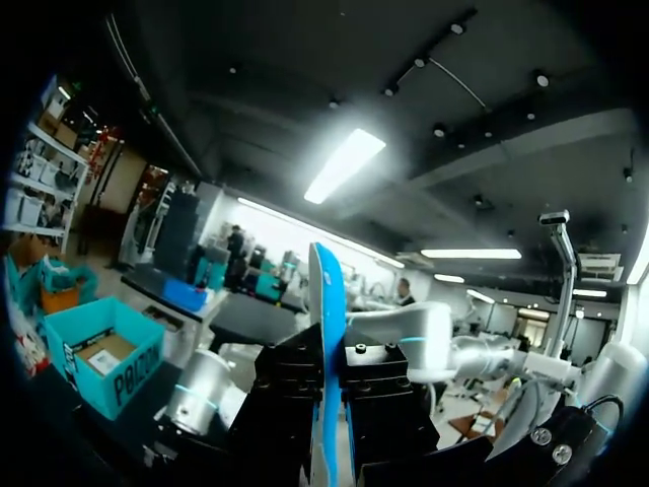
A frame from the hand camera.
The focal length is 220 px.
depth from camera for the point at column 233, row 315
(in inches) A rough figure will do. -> 62 in
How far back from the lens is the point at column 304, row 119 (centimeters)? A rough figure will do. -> 243 cm
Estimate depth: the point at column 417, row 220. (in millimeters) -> 3884 mm
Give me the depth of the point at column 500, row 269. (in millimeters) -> 3825 mm
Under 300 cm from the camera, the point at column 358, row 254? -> nope
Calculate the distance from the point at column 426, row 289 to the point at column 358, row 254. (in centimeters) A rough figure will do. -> 212 cm
